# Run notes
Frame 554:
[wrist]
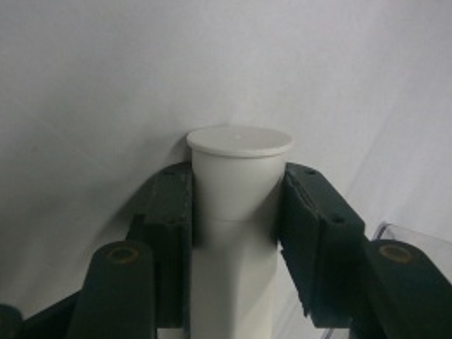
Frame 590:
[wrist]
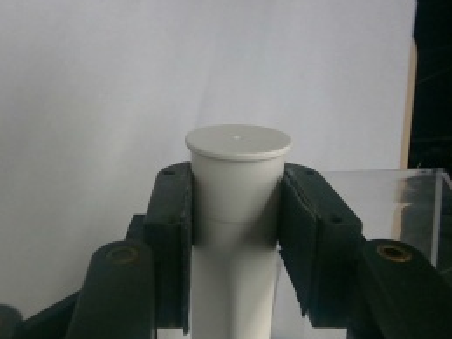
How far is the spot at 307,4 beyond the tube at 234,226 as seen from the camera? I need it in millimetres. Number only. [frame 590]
205
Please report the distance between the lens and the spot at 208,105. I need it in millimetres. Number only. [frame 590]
206
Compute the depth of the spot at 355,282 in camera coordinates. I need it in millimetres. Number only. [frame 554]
75
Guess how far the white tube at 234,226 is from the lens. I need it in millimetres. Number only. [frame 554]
87
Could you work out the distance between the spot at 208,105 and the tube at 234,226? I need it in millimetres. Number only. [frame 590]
127
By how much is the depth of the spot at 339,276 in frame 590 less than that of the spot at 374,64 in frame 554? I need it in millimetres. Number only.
85
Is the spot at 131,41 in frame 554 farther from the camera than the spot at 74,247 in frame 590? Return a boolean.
false
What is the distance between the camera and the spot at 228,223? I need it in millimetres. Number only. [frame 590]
89
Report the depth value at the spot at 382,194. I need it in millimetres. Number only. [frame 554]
193
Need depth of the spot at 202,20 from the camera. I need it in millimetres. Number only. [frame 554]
100
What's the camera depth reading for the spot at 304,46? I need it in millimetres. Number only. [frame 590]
287
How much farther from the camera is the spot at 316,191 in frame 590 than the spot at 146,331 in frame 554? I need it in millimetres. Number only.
35
